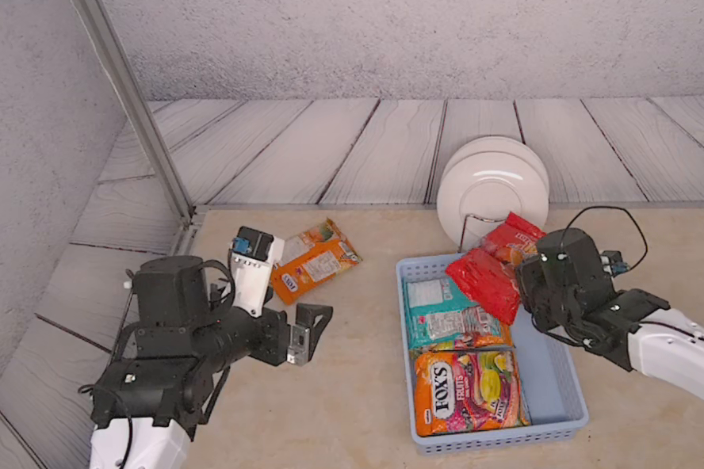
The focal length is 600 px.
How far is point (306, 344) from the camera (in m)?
0.67
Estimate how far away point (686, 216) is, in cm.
122.3
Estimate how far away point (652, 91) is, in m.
1.06
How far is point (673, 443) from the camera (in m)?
0.92
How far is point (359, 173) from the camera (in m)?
1.21
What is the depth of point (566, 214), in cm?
125.9
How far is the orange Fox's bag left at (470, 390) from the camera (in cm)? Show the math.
Edges: (467, 349), (473, 430)
Actual size ≈ 12.4 cm
Size in the image = √((473 − 467)² + (430 − 349)²) = 81 px
Distance from the camera = focal length × actual size ÷ size in the image = 600 × 12.4 ÷ 81 = 91.9 cm
